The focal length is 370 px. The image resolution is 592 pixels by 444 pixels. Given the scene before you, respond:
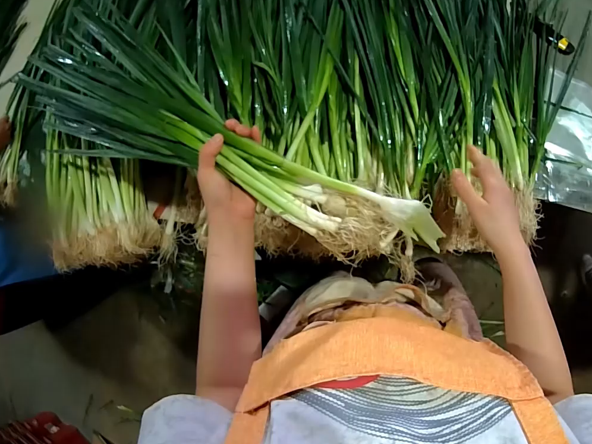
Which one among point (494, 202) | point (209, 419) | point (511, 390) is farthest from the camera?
point (494, 202)

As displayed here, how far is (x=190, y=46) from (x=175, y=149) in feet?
1.326

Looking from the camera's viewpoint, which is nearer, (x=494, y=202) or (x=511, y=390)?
(x=511, y=390)

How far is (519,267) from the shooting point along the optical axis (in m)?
0.373

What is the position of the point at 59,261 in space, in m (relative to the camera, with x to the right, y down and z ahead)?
(-0.465, 0.064, 0.606)

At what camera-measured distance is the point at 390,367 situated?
0.780ft

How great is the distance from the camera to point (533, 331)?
0.349m

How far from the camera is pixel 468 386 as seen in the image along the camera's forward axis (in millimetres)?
217

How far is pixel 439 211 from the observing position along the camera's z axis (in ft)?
1.872

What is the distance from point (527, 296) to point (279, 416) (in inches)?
12.63

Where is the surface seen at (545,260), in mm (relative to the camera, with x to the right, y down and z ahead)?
(1067, 148, 1309)

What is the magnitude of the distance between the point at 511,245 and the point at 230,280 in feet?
1.083

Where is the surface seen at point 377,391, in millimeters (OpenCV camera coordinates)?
(56, 119, 233)

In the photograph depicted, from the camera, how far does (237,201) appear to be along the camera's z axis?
0.415m

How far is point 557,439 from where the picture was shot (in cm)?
16.8

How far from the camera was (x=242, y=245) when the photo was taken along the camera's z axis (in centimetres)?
41.6

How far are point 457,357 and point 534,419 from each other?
0.078m

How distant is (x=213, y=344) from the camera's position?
1.249 ft

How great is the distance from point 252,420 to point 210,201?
0.820ft

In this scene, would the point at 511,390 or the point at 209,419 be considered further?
the point at 209,419

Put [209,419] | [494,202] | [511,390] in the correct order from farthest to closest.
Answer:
[494,202] → [209,419] → [511,390]

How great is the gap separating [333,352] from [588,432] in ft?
0.774
